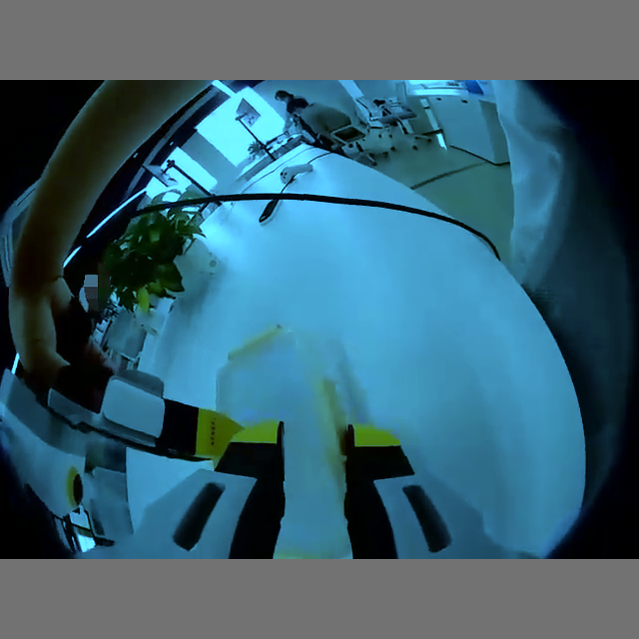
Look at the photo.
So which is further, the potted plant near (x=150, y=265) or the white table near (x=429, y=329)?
potted plant
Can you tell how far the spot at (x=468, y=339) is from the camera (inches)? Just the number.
5.5
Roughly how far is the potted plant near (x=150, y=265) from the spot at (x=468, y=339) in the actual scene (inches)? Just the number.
24.5
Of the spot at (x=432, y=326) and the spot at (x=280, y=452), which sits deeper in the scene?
spot at (x=432, y=326)
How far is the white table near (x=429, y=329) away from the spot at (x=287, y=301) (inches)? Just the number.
7.5
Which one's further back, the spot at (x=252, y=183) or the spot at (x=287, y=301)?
spot at (x=252, y=183)
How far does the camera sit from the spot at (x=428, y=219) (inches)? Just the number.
8.4
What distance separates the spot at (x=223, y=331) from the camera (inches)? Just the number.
14.1
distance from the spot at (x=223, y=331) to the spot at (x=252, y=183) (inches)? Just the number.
50.4
